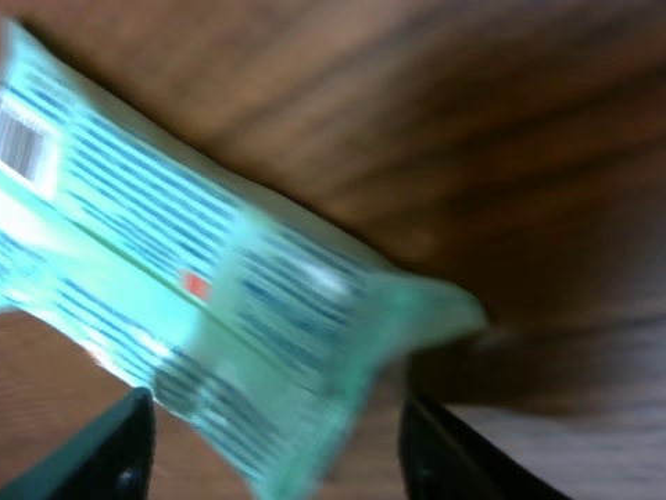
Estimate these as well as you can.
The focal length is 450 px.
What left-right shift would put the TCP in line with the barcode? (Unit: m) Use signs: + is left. 0.07
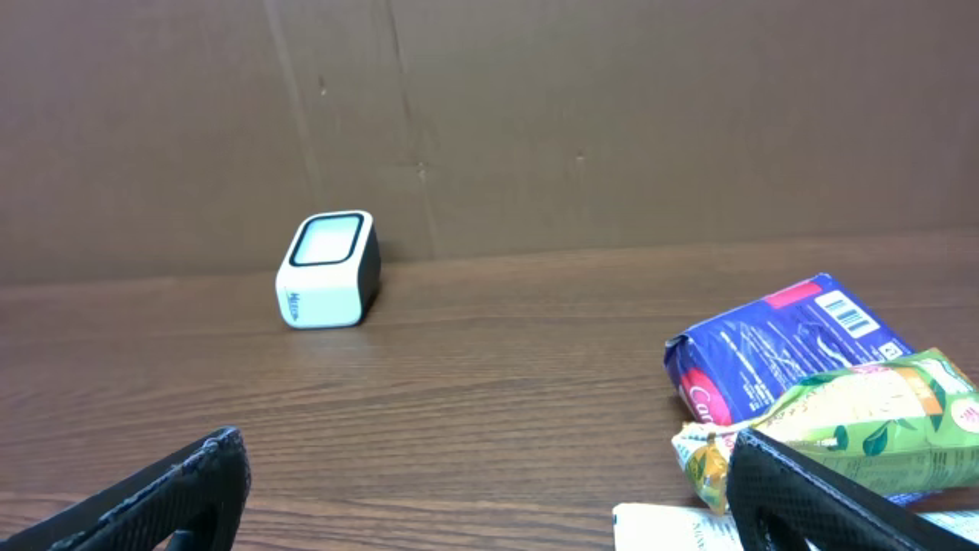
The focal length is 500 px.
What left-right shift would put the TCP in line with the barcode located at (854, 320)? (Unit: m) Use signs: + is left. -0.22
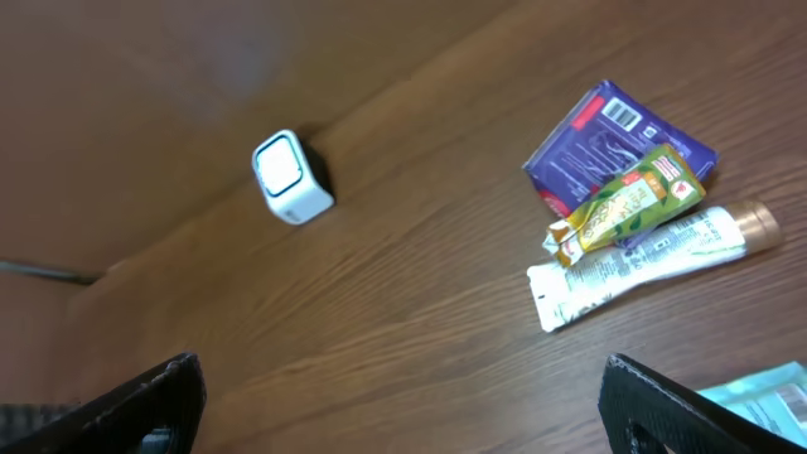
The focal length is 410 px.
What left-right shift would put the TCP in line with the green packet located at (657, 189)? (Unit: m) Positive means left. -0.22
